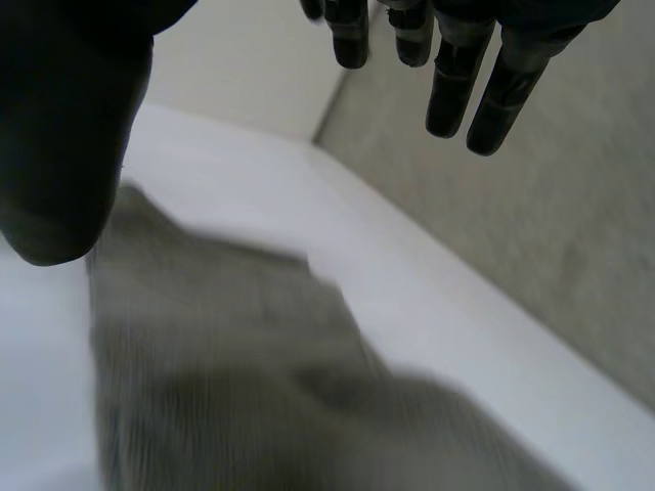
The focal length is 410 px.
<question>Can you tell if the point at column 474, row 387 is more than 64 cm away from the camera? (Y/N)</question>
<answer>N</answer>
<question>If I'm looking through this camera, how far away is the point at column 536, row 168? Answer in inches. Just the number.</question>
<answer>24.4</answer>
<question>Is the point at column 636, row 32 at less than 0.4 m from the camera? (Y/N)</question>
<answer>N</answer>
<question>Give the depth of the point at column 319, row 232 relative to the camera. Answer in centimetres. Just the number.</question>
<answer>52.1</answer>
